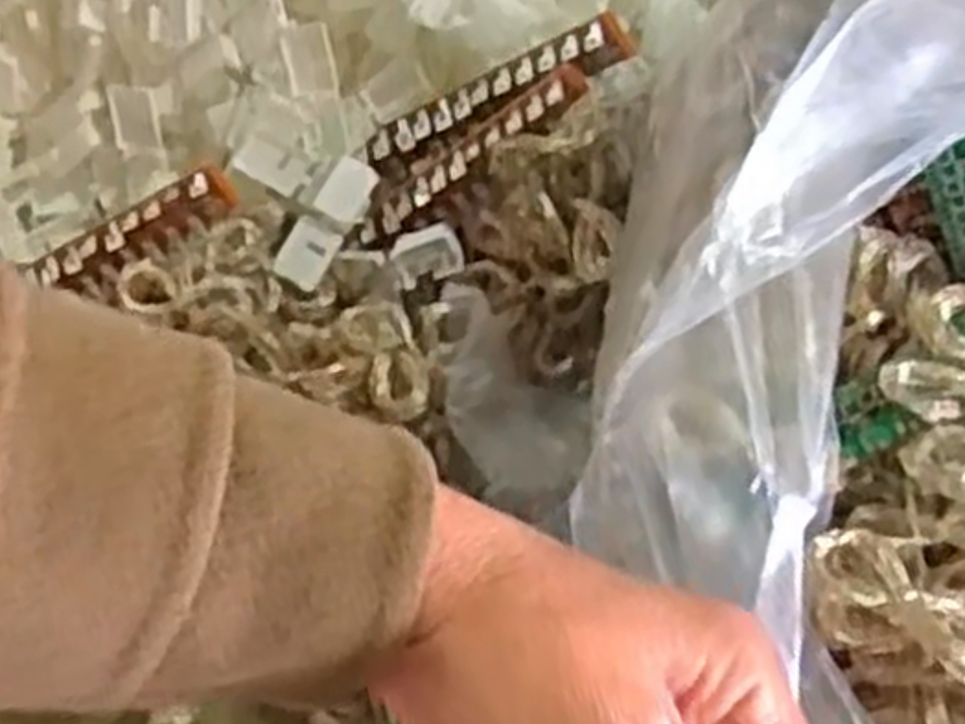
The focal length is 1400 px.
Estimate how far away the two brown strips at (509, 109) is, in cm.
53.7
